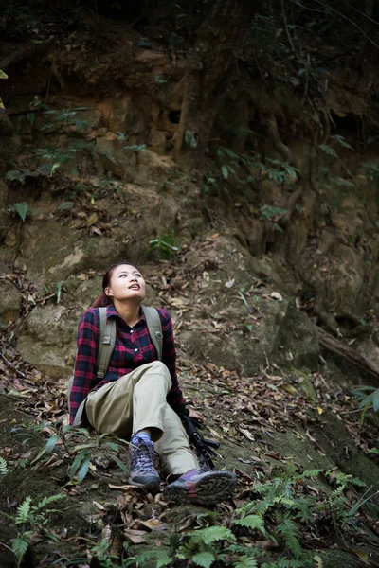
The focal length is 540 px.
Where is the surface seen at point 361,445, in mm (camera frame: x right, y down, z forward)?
(2210, 2076, 6984)

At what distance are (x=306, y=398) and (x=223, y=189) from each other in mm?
3900

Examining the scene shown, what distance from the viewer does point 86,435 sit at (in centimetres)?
381

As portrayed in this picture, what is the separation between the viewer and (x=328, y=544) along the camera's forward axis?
3285 millimetres

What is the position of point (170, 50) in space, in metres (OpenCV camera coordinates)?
(-0.30, -3.66, 8.52)

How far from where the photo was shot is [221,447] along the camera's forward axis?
4.69 meters

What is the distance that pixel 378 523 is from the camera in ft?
15.3

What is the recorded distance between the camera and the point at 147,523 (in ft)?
10.1

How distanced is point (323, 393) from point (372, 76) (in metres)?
6.94

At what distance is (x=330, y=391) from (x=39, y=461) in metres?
5.14

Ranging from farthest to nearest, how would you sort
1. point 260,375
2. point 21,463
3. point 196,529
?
point 260,375 → point 21,463 → point 196,529

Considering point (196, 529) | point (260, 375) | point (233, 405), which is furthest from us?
point (260, 375)

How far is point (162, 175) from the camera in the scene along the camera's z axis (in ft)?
27.7

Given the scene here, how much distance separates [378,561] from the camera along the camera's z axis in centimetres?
328

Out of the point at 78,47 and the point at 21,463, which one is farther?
the point at 78,47

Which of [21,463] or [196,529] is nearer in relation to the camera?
[196,529]

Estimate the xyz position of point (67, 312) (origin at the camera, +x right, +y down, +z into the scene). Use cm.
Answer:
(-152, 36, 676)

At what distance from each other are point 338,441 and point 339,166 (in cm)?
659

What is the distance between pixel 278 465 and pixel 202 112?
225 inches

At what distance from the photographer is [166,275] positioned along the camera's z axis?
7.64 m

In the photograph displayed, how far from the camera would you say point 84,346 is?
4105 mm

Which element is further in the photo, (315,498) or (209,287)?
(209,287)

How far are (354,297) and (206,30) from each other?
529 cm
